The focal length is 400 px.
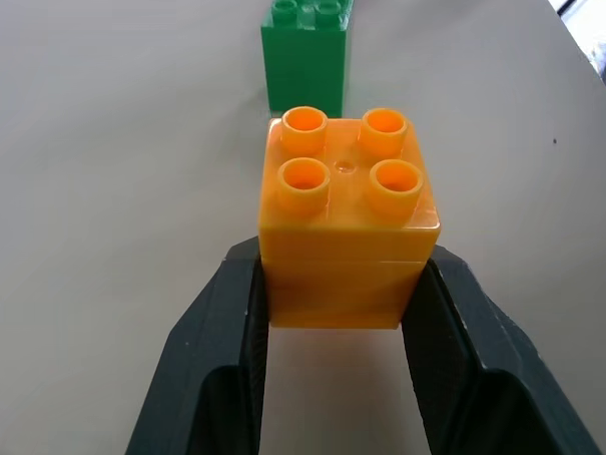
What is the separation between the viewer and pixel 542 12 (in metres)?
0.202

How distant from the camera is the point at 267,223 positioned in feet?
0.237

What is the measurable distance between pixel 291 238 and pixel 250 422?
3.2 cm

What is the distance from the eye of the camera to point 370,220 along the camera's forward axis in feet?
0.236

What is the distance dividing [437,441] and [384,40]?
18.4 cm

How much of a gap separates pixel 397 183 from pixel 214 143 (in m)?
0.101

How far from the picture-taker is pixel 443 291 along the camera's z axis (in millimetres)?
73

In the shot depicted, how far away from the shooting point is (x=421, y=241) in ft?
0.237

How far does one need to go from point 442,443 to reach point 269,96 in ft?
0.453

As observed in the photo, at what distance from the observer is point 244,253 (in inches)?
3.26

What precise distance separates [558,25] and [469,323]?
0.204m

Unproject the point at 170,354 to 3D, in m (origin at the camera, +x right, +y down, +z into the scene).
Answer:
(-0.021, 0.020, 0.062)

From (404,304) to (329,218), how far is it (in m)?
0.028

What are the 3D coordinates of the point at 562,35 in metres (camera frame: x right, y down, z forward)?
(0.126, -0.094, 0.188)

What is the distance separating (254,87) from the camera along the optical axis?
0.180 m

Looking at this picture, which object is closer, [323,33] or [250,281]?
[250,281]

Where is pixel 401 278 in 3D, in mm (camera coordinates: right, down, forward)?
(20, 10, 79)

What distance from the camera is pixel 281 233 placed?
7.2 cm

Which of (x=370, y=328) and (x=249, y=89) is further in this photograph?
(x=249, y=89)

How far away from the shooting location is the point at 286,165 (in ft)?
0.242

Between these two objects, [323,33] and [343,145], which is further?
[323,33]
